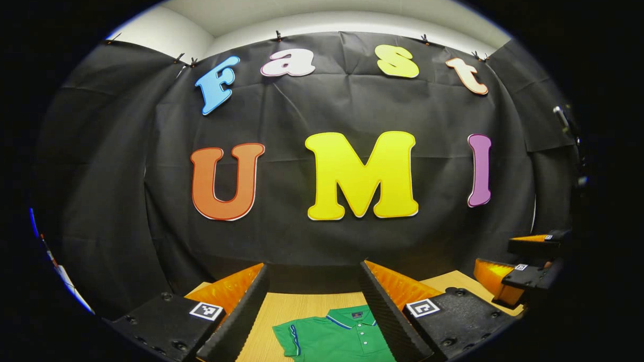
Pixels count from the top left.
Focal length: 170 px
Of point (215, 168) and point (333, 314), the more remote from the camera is point (215, 168).
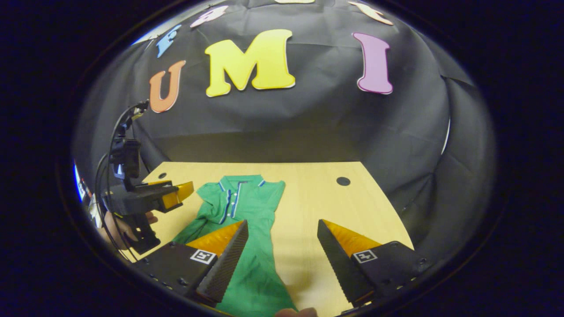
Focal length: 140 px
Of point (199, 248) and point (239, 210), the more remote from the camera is point (239, 210).
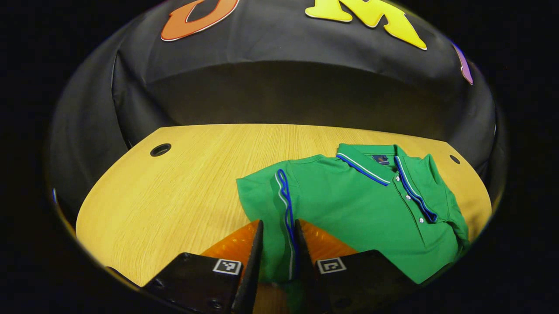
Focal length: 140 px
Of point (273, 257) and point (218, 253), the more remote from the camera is point (273, 257).
